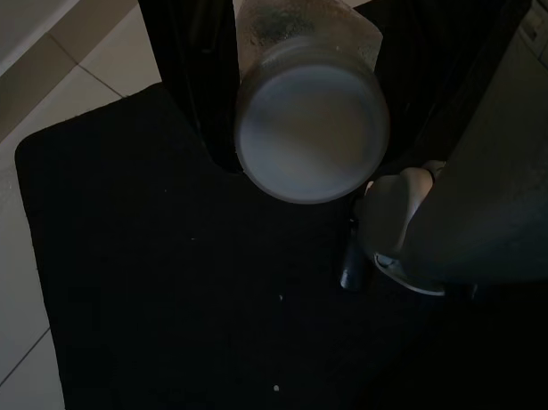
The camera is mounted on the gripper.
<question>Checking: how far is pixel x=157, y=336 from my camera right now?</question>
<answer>It's about 52.9 cm away.</answer>
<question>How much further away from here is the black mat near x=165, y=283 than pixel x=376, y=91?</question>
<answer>Around 47.4 cm, I think.</answer>
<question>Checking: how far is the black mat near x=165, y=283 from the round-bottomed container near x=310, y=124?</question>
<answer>Looks like 52.3 cm.</answer>
